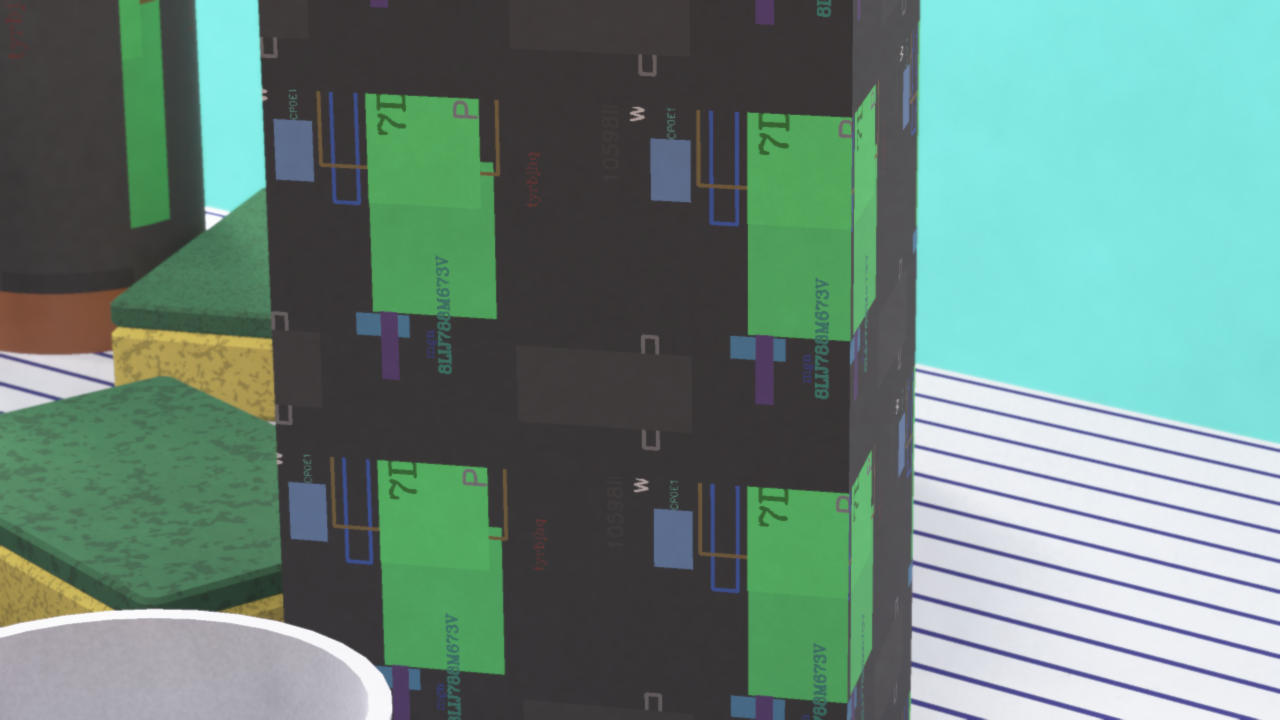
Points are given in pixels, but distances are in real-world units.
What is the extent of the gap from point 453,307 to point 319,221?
2.6 centimetres

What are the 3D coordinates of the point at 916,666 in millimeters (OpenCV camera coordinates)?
(52, 58, 719)

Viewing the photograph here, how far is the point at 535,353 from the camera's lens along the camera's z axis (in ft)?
2.015

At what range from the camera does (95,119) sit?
2.903 ft

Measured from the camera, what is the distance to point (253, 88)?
133.0 centimetres

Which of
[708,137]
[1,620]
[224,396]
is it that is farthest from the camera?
[224,396]

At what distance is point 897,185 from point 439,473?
0.296 ft

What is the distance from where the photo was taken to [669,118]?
597mm

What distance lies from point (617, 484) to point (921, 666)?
12.2 centimetres

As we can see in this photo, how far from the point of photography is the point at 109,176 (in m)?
0.890

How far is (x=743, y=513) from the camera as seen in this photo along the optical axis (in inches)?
24.19

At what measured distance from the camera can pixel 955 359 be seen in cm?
117.6

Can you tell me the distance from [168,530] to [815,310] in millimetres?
173

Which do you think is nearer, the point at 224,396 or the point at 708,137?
the point at 708,137

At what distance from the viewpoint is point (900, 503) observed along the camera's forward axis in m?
0.663

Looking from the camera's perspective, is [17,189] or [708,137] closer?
[708,137]

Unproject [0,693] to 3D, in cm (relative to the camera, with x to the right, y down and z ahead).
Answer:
(-8.8, 4.6, 52.4)

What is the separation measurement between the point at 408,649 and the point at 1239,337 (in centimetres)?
52.4

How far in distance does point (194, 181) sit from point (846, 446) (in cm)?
34.0

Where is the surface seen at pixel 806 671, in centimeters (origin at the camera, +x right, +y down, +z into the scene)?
(2.7, 5.1, 62.1)

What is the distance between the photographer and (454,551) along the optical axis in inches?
24.74

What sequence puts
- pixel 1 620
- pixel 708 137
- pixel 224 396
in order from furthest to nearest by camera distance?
1. pixel 224 396
2. pixel 1 620
3. pixel 708 137

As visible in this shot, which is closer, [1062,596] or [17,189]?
[1062,596]
